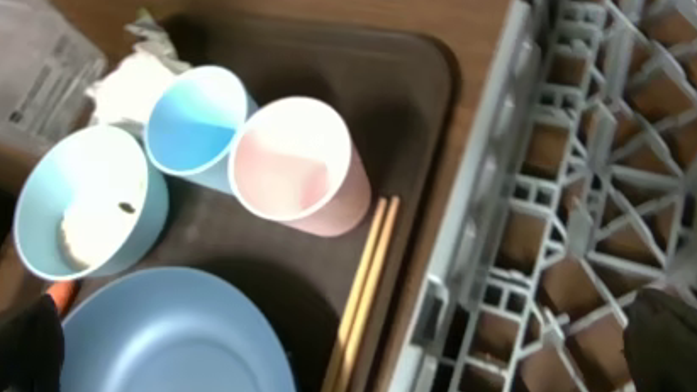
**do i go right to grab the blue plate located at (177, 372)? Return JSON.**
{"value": false}

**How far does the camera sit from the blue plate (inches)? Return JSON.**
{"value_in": 14.9}

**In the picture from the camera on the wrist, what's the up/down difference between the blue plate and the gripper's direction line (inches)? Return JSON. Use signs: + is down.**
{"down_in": 9.2}

